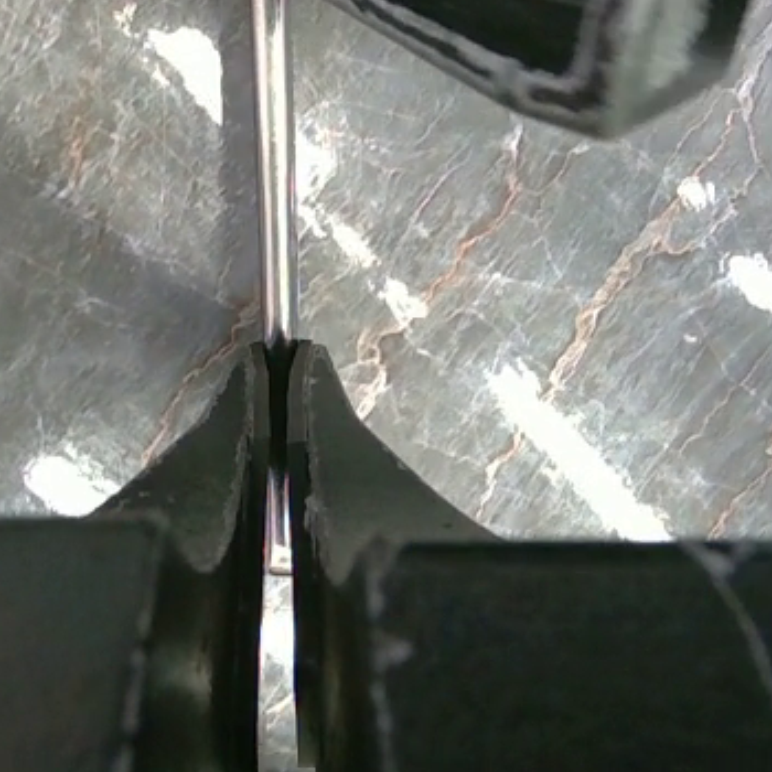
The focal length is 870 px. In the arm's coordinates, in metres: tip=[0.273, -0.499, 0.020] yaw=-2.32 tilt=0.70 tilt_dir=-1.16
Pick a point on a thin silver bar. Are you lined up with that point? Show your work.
Thin silver bar: at (263, 18)
Going straight down, the gripper lands at: (269, 351)
Error right in the image ≈ -0.001 m
Error up in the image ≈ 0.057 m
Image right, in the arm's axes = (cos(yaw), sin(yaw)) = (cos(-2.32), sin(-2.32)) = (-0.681, -0.732)
Image up, in the arm's axes = (-sin(yaw), cos(yaw)) = (0.732, -0.681)
Move = error right * image right + error up * image up = -0.001 * (-0.681, -0.732) + 0.057 * (0.732, -0.681) = (0.042, -0.038) m
Goal = tip + move = (0.273, -0.499) + (0.042, -0.038) = (0.315, -0.537) m
Length of the move = sqrt(0.042^2 + (-0.038)^2) = 0.057 m
Lined up (within 0.02 m)? 0.057 >= 0.02, so no
